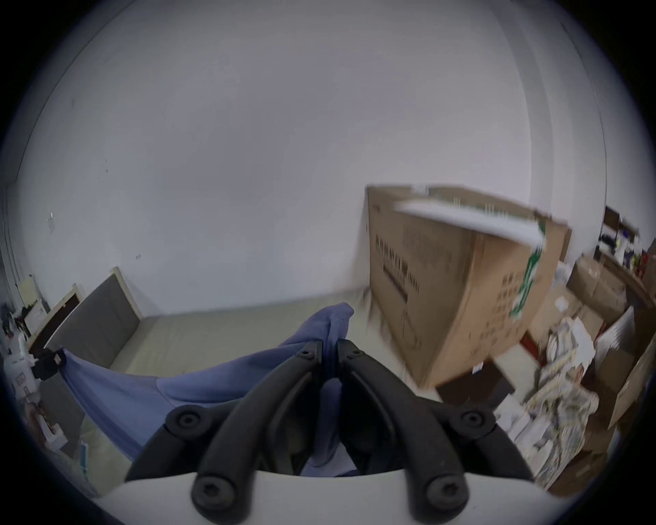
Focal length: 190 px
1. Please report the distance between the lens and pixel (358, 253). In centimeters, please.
It's 92.5 centimeters away.
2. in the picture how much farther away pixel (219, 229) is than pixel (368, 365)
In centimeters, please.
Pixel (219, 229) is 67.9 centimeters farther back.
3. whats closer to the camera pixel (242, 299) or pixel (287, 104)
The closer one is pixel (287, 104).
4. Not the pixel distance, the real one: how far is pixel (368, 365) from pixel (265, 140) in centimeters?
It's about 81.8 centimeters.
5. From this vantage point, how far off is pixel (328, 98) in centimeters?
Close to 60.3 centimeters.
